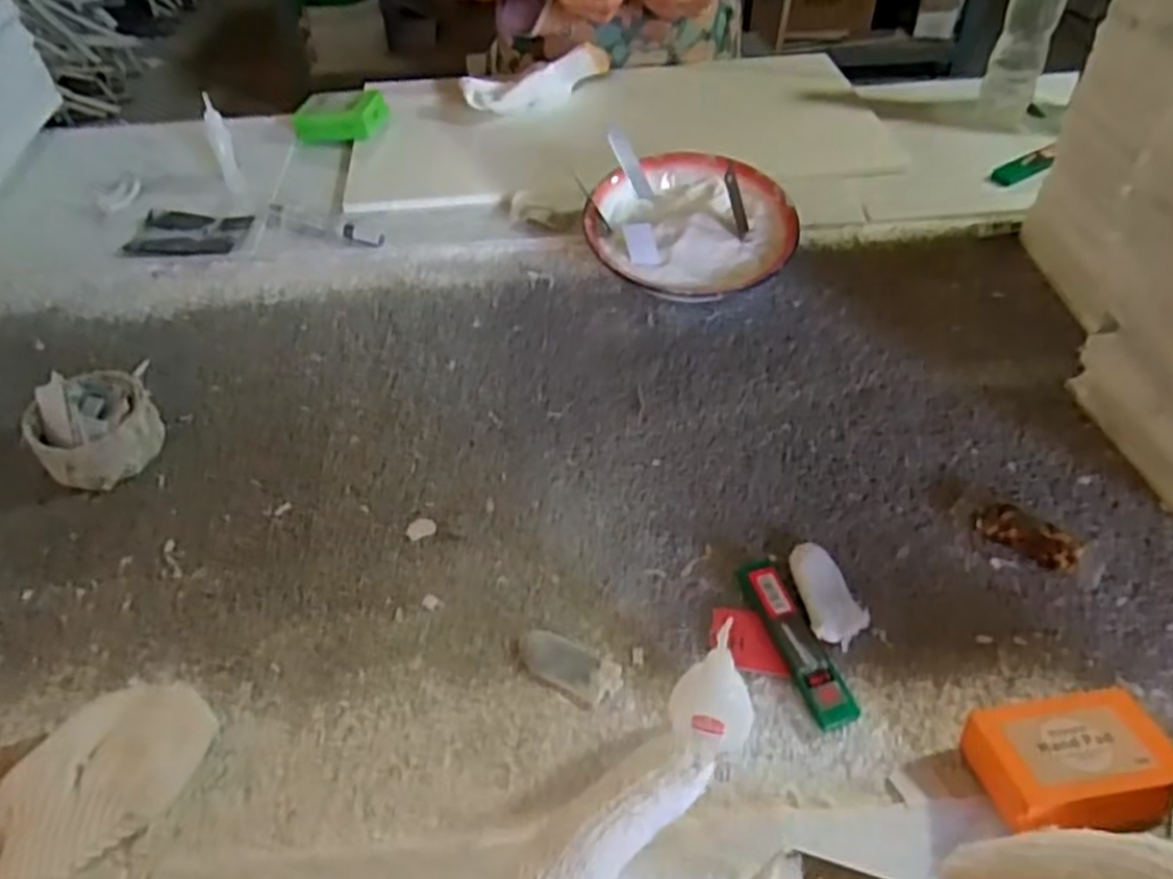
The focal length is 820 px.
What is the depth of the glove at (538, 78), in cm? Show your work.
Endpoints: (466, 103), (609, 63)
True size ~ 18.1 cm
Apparent size = sqrt((609 - 466)**2 + (103 - 63)**2) = 148 px
Depth = focal length * true size / apparent size = 820 * 18.1 / 148 = 100.3 cm
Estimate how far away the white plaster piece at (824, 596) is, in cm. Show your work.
Endpoints: (792, 549), (852, 639)
True size ~ 7.0 cm
Apparent size = sqrt((852 - 792)**2 + (639 - 549)**2) = 108 px
Depth = focal length * true size / apparent size = 820 * 7.0 / 108 = 53.1 cm
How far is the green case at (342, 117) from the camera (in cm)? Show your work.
Endpoints: (294, 132), (388, 108)
True size ~ 11.4 cm
Apparent size = sqrt((388 - 294)**2 + (132 - 108)**2) = 97 px
Depth = focal length * true size / apparent size = 820 * 11.4 / 97 = 96.4 cm
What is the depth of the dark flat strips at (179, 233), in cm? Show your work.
Endpoints: (121, 249), (254, 218)
True size ~ 13.8 cm
Apparent size = sqrt((254 - 121)**2 + (249 - 218)**2) = 137 px
Depth = focal length * true size / apparent size = 820 * 13.8 / 137 = 82.6 cm
